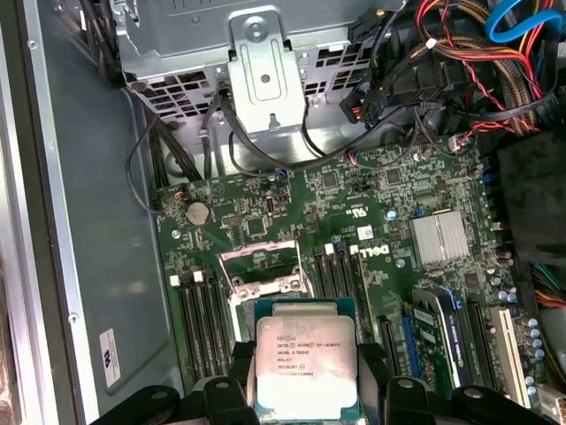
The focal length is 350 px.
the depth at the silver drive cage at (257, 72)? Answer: Somewhere near 0.242 meters.
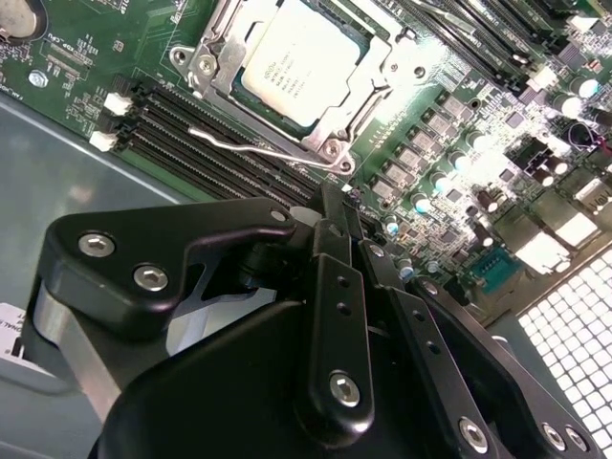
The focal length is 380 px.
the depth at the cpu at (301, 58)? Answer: Somewhere near 0.164 meters.
